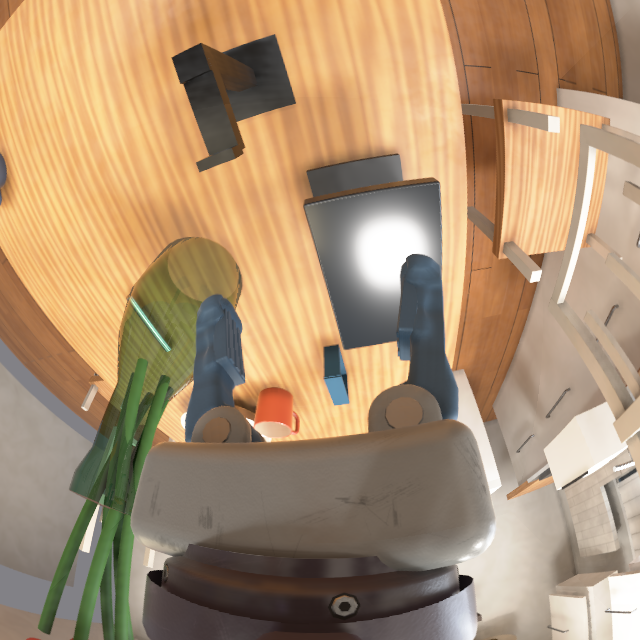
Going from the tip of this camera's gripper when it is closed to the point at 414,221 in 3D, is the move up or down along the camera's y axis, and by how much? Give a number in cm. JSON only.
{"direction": "up", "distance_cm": 6.8}

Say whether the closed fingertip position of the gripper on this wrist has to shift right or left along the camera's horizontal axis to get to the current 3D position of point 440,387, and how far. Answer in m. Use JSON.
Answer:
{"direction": "right", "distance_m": 0.033}

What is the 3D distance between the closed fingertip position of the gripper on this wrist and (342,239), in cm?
11.8

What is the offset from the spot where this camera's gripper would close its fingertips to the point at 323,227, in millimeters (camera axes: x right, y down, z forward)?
(5, -62, 95)

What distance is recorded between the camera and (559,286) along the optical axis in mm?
452

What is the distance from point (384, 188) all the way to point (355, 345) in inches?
6.74

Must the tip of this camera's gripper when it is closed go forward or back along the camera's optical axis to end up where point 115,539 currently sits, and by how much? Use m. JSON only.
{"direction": "forward", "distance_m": 0.021}

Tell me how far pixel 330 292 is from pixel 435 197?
0.413 ft

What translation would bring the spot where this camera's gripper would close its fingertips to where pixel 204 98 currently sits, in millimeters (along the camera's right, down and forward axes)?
(-80, -146, 24)

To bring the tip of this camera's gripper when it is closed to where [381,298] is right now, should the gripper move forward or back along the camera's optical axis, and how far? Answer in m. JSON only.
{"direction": "forward", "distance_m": 0.143}

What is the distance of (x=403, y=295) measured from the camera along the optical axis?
0.095 m

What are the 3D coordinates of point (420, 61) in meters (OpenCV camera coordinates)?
(0.122, -0.314, 0.228)

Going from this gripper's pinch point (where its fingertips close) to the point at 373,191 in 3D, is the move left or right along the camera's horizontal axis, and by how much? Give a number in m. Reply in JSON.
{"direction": "right", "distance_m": 0.043}

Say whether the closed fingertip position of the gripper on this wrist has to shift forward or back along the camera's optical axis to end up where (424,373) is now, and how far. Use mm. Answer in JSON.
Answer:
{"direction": "back", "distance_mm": 51}

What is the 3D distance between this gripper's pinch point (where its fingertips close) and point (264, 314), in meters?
0.391

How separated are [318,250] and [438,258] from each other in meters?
0.107

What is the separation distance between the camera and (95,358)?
1.986 feet

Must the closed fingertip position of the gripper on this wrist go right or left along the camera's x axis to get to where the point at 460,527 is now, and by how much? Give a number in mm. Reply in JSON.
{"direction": "right", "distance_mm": 23}

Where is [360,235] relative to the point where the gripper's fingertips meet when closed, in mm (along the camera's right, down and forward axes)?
(35, -57, 100)

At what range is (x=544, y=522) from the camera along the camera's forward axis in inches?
61.01
